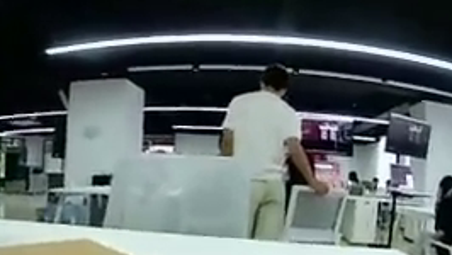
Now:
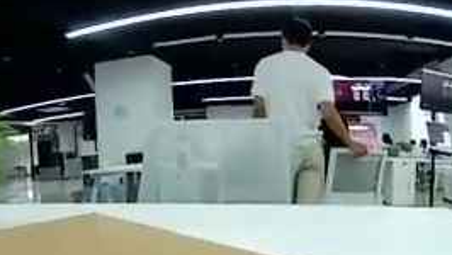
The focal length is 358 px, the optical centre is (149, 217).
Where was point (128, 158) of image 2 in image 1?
[94, 180]
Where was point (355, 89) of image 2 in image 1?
[323, 128]
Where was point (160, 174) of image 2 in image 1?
[126, 199]
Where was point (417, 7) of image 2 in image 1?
[393, 52]
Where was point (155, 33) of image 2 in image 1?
[133, 57]
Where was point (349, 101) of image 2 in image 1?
[315, 139]
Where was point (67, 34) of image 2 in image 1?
[47, 50]
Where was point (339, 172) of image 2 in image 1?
[299, 209]
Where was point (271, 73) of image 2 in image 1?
[242, 110]
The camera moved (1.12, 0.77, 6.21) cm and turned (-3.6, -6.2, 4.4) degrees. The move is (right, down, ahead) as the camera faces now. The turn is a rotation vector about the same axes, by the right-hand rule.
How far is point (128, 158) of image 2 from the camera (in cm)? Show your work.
Same point in image 1: (94, 180)
Lens distortion: small
Corrected for the turn = (94, 180) rotated by (3.6, 6.2, -4.4) degrees = (129, 160)
Disparity in y = 160 − 158 = 2 px, too small to triangulate
Estimated depth ≈ 490.2 cm
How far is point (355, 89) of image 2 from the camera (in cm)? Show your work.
Same point in image 1: (323, 128)
Lens distortion: too large to triangulate
Estimated depth ≈ 273.2 cm
